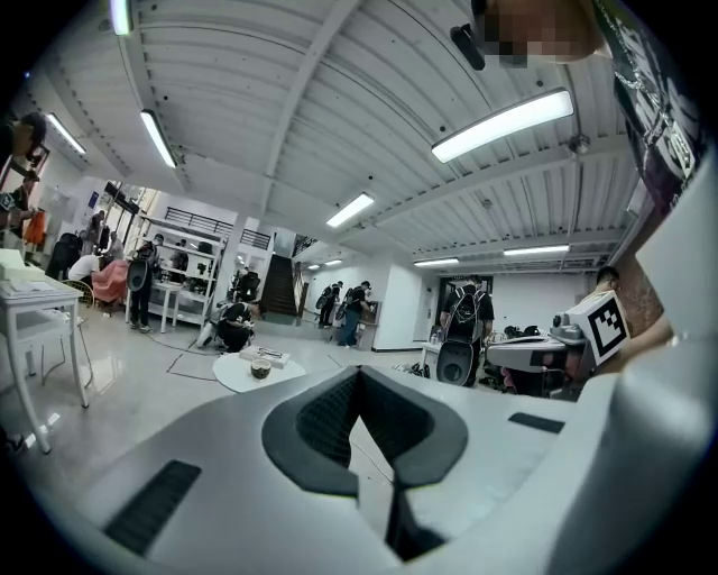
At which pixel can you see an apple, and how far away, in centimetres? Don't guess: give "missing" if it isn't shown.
missing
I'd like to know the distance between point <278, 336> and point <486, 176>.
482 centimeters
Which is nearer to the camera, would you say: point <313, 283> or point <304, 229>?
Point <304, 229>
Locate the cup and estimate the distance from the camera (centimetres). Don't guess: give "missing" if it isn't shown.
<260, 370>, 68 centimeters
